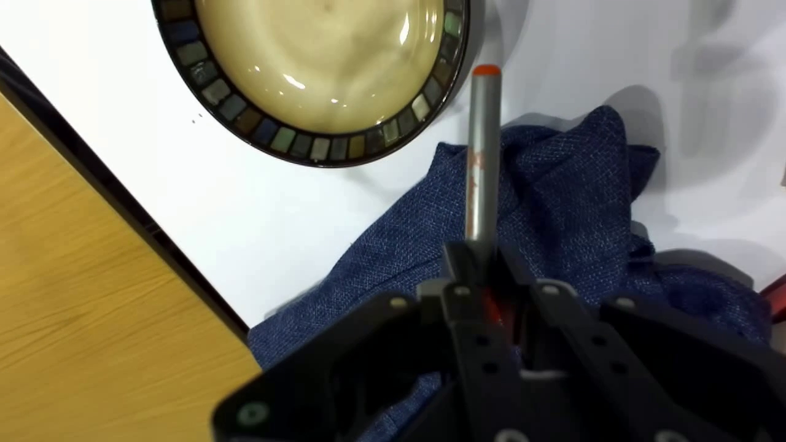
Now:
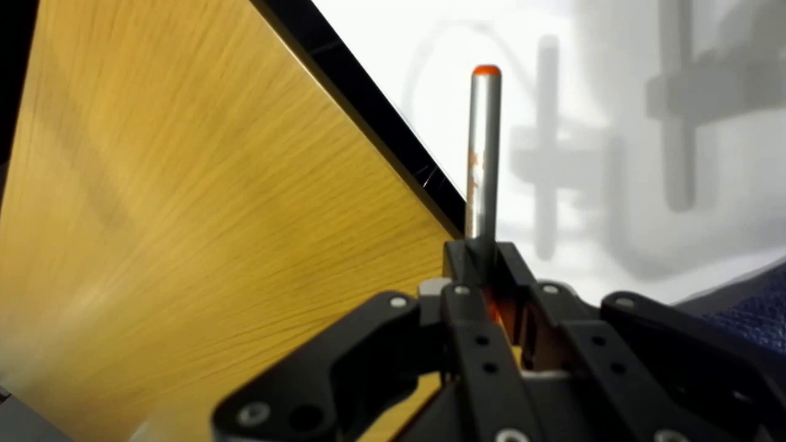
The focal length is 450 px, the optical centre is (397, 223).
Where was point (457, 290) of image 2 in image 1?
on the gripper
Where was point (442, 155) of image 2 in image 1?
[149, 202]
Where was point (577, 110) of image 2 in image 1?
[223, 185]
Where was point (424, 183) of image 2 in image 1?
[139, 219]
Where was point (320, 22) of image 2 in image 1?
[55, 110]
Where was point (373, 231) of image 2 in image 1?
[103, 251]
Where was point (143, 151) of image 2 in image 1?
out of view
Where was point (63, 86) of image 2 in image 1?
out of view
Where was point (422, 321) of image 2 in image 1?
on the gripper
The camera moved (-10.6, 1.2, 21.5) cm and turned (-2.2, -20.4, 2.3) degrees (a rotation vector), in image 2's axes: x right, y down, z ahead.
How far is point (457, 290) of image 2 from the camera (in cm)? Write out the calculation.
Match in image 1: it moves with the camera, so can't triangulate
Depth ≈ 12.8 cm
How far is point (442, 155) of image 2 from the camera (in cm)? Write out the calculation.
Match in image 1: (149, 202)
Lens distortion: small
Without the rotation = (149, 202) rotated by (2.2, 20.4, -2.3) degrees = (329, 194)
Shift in x = 329 - 442 = -113 px
Pixels from centre = 329 - 397 = -68 px
Depth = (focal length × move right - pixels from centre × move ahead) / shift = (450 × (-10.6) - (-68) × 21.5) / (-113) = (-4770 - (-1462)) / (-113) = -3308 / (-113) = 29.3 cm
